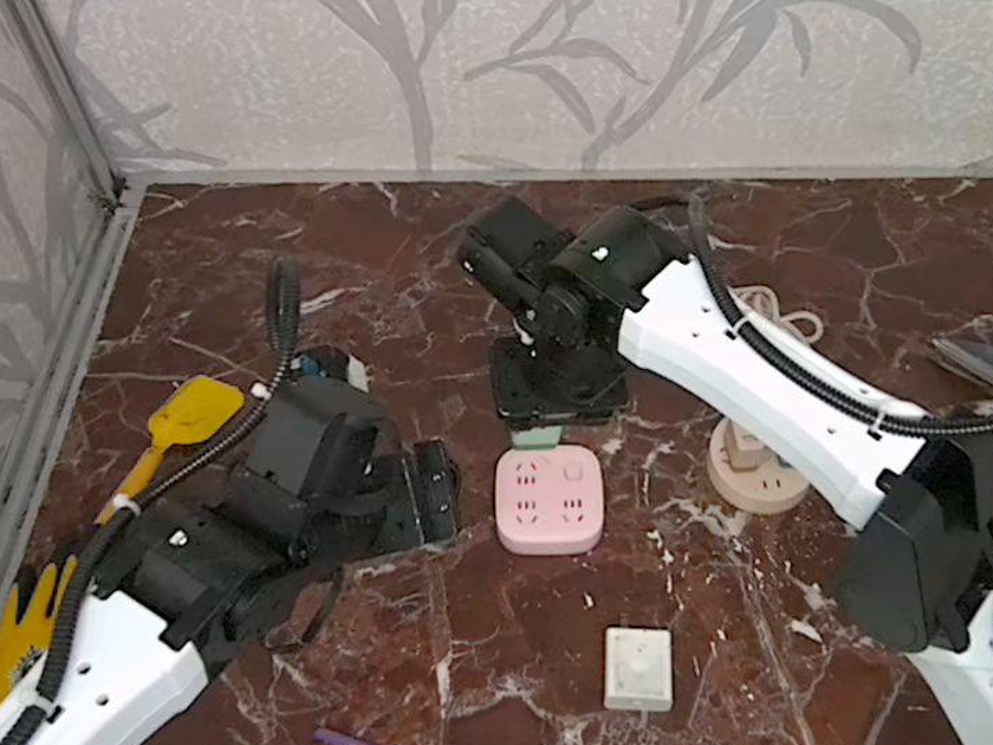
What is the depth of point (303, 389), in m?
0.590
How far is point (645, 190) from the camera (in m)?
1.236
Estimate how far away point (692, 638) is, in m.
0.886
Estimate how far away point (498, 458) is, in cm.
97.1
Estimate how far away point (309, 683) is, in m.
0.861
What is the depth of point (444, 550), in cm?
93.8
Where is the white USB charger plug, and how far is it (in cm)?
(637, 665), 84.4 cm
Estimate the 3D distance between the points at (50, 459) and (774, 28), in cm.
88.1
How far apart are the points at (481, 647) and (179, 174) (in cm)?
72.1
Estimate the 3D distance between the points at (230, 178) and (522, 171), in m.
0.364
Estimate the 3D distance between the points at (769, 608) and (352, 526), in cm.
43.2
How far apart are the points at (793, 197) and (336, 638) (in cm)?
71.9
